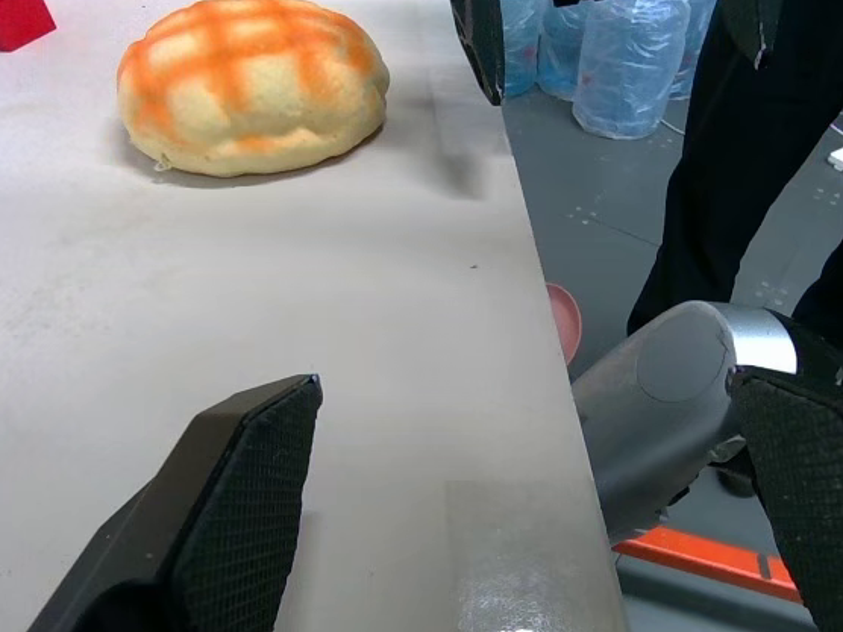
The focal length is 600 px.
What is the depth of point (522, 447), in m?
0.134
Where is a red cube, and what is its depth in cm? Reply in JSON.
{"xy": [15, 20], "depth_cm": 26.0}
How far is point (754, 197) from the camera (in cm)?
77.0
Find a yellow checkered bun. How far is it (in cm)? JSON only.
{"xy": [252, 84], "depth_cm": 18.6}
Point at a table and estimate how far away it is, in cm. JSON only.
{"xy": [291, 328], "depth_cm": 15.5}
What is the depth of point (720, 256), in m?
0.854
